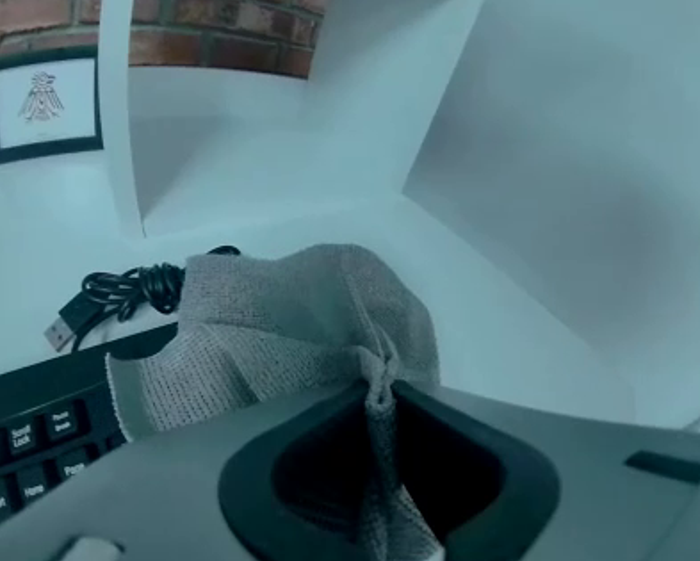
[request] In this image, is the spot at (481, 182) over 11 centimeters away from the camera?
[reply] yes
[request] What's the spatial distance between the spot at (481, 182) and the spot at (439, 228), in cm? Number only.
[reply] 7.2
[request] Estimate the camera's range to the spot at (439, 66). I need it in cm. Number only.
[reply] 22.3
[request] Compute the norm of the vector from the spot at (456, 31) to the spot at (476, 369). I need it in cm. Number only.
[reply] 31.4
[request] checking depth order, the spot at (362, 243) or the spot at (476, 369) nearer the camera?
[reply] spot at (476, 369)
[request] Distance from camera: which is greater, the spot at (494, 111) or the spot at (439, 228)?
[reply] spot at (439, 228)
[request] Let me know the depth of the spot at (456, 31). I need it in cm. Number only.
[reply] 19.1
